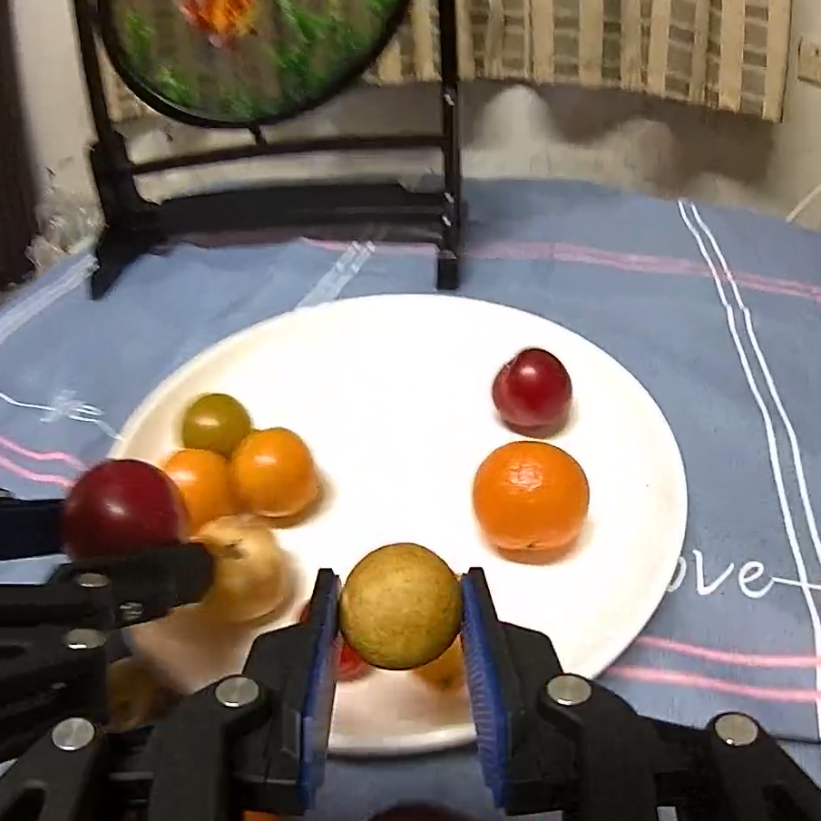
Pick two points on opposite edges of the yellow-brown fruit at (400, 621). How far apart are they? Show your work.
Actual size ≈ 2.5 cm
Edge pixels: (400, 544), (400, 669)
Size in pixels = 669 - 544 = 125 px
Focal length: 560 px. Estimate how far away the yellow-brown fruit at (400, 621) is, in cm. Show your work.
Distance = focal length * actual size / size in pixels = 560 * 2.5 / 125 = 11.2 cm
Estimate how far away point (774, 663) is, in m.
0.166
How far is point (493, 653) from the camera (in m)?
0.085
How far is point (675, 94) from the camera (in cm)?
66.6
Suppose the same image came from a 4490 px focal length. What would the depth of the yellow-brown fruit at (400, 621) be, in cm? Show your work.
Distance = focal length * actual size / size in pixels = 4490 * 2.5 / 125 = 89.8 cm
